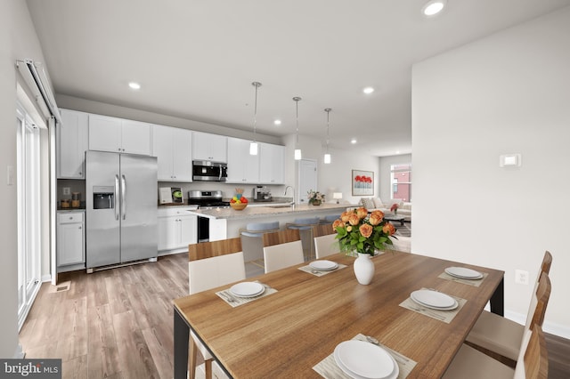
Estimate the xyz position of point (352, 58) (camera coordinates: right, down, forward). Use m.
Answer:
(0.77, -1.51, 2.85)

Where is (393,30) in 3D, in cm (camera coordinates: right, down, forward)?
(102, -150, 233)

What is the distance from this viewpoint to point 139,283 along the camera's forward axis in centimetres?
328

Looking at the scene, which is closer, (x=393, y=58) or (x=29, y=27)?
(x=29, y=27)

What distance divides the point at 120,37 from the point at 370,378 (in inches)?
131

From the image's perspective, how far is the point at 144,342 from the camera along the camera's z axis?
201cm

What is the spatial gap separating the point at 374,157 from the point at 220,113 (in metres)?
7.85

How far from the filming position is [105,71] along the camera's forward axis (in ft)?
10.5

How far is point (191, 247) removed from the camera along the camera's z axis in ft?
4.96

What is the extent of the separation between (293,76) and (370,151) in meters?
7.03

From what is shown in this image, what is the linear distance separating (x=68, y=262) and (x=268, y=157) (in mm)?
4346

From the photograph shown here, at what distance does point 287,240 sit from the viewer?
2.01m

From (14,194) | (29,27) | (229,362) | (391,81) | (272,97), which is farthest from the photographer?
(272,97)

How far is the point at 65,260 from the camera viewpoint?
3582 mm

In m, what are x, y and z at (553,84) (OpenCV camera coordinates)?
(2.29, -0.89, 2.11)

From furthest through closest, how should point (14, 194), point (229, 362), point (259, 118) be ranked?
point (259, 118), point (14, 194), point (229, 362)

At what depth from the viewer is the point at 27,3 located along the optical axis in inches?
79.3

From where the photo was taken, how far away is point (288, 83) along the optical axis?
3.52 meters

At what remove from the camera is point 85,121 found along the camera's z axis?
3.91 meters

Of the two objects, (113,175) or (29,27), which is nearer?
(29,27)

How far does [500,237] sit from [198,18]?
3449 millimetres

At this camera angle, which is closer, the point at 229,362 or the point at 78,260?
the point at 229,362

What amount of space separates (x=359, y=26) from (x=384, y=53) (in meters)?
0.62
